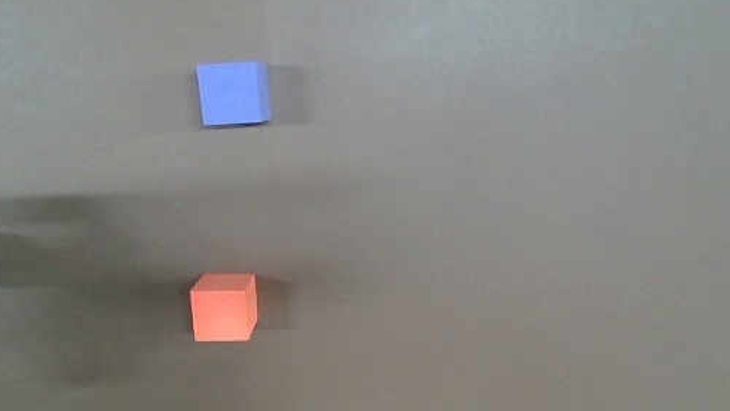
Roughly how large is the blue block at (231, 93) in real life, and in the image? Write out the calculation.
Real size ≈ 6.7 cm
Edge pixels: (200, 96), (267, 91)
Size in the image = sqrt((267 - 200)^2 + (96 - 91)^2) = 67 px
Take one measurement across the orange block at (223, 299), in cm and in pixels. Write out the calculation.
Real size ≈ 7.6 cm
Edge pixels: (223, 275), (223, 340)
Size in the image = 340 - 275 = 65 px
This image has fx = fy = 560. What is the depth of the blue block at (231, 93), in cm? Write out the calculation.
Depth = focal length * real size / size in the image = 560 * 6.7 / 67 = 56.0 cm
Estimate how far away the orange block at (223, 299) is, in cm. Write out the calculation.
Depth = focal length * real size / size in the image = 560 * 7.6 / 65 = 65.5 cm
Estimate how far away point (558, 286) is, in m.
0.68
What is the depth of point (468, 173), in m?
0.64
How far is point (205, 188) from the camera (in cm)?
65.1
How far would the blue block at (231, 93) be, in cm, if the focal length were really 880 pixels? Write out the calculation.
Depth = focal length * real size / size in the image = 880 * 6.7 / 67 = 88.0 cm
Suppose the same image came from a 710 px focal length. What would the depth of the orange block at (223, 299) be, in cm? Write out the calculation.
Depth = focal length * real size / size in the image = 710 * 7.6 / 65 = 83.0 cm
